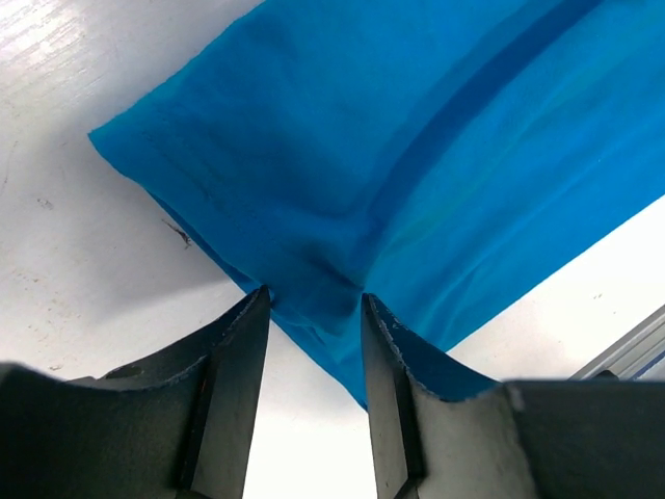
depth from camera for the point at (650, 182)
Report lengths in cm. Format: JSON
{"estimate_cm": 23.0}
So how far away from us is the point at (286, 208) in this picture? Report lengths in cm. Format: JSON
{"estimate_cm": 14.7}
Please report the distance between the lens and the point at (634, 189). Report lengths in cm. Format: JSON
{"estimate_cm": 22.7}
